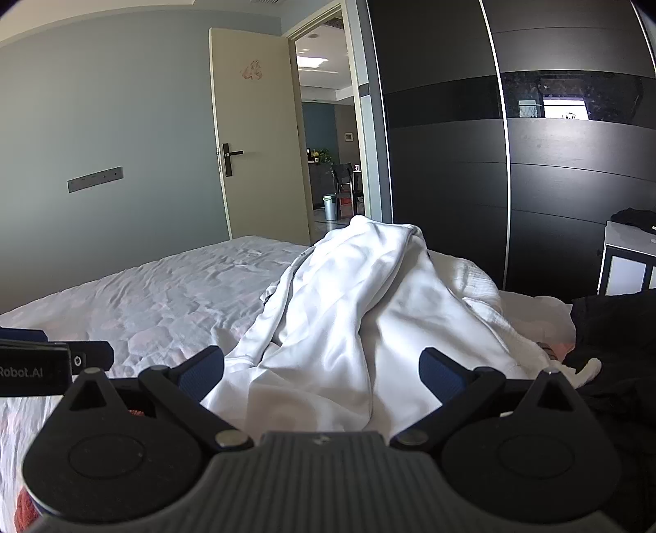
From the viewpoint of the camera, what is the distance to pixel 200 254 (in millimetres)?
1333

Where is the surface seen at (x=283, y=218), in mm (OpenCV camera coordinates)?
(-327, -482, 2561)

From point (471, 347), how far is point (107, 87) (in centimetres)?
253.0

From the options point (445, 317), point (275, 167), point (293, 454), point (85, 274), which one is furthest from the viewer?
point (275, 167)

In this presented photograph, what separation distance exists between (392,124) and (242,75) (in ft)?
4.205

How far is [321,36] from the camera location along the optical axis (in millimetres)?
2810

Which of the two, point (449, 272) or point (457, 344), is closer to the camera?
point (457, 344)

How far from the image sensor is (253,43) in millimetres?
1992

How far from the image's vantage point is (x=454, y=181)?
1.587m

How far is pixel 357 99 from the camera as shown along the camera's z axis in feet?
6.162

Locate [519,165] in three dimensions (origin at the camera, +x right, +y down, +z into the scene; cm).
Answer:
(98.9, -54.7, 122.9)

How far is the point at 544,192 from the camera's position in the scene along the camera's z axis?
1161 mm

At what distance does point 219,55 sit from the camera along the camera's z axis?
184.4cm

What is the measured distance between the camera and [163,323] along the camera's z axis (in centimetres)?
69.5

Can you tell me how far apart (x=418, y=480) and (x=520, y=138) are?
165.0 centimetres

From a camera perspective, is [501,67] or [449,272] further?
[501,67]

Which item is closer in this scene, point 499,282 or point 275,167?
point 499,282

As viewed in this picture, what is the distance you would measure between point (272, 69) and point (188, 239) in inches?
63.44

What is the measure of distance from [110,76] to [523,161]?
106.23 inches

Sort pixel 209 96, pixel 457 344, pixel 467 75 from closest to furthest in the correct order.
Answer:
1. pixel 457 344
2. pixel 467 75
3. pixel 209 96

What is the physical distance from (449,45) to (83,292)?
2.216m

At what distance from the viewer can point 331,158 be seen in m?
5.101

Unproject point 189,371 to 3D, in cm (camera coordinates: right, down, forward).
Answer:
(-4.7, 3.4, 9.8)
